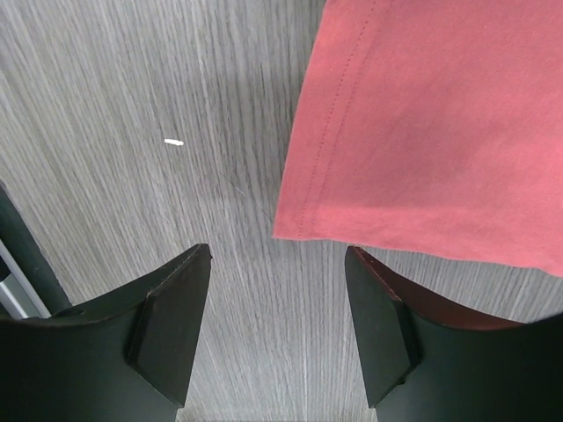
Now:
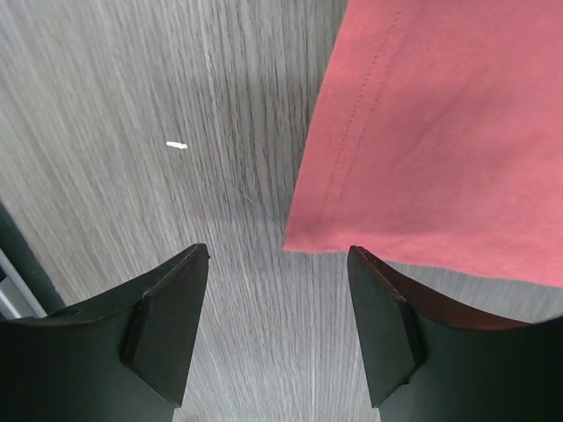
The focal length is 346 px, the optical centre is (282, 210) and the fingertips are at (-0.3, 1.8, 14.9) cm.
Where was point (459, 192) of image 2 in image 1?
[429, 180]
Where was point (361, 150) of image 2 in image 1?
[340, 144]
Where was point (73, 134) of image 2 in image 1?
[79, 134]
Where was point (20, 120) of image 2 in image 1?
[30, 122]
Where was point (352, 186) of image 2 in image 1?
[333, 177]
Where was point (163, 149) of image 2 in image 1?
[161, 146]
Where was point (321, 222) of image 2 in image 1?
[306, 211]
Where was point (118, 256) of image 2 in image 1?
[119, 249]
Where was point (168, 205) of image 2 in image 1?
[166, 198]
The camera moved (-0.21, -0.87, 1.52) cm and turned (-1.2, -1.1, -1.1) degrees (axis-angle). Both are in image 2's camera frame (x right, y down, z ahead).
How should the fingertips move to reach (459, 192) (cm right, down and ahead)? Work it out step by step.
In image 1: (429, 180)
Lens distortion: small
With the camera's turn undone = (429, 180) rotated by (1.2, 1.1, 1.1) degrees = (438, 175)
Shift in x = 438 - 459 = -21 px
Pixels from centre = 438 - 282 = 156 px
Depth = (focal length × move right - pixels from centre × move ahead) / shift = (346 × (-0.21) - 156 × 1.52) / (-21) = (-72.66 - 237.12) / (-21) = -309.78 / (-21) = 14.8 cm
Right of the camera = (x - centre x) × depth / focal length = (459 - 282) × 14.8 / 346 = 7.6 cm
Down from the camera = (y - centre y) × depth / focal length = (192 - 210) × 14.8 / 346 = -0.8 cm
From the fingertips = (right, down, depth) - fingertips = (7.6, -0.8, 14.8) - (-0.3, 1.8, 14.9) = (7.9, -2.6, -0.1) cm
Is that point where the fingertips would close? no
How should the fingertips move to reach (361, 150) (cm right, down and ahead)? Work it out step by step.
In image 1: (340, 144)
Lens distortion: small
With the camera's turn undone = (340, 144) rotated by (1.2, 1.1, 1.1) degrees = (348, 137)
Shift in x = 348 - 361 = -13 px
Pixels from centre = 348 - 282 = 66 px
Depth = (focal length × move right - pixels from centre × move ahead) / shift = (346 × (-0.21) - 66 × 1.52) / (-13) = (-72.66 - 100.32) / (-13) = -172.98 / (-13) = 13.3 cm
Right of the camera = (x - centre x) × depth / focal length = (361 - 282) × 13.3 / 346 = 3.0 cm
Down from the camera = (y - centre y) × depth / focal length = (150 - 210) × 13.3 / 346 = -2.3 cm
From the fingertips = (right, down, depth) - fingertips = (3.0, -2.3, 13.3) - (-0.3, 1.8, 14.9) = (3.3, -4.1, -1.6) cm
Is that point where the fingertips would close? no
